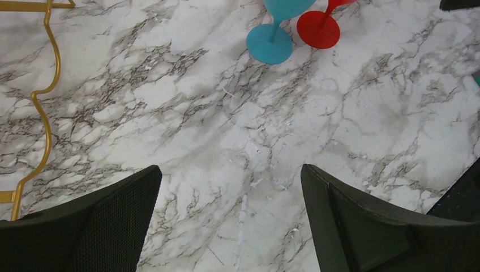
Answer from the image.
How much does the wrist need to advance for the fingertips to be even with the gold rack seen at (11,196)?
A) 6.1 cm
B) 3.2 cm
C) 1.7 cm
D) 11.6 cm

B)

left or right of the jaws: the gold rack
A) right
B) left

B)

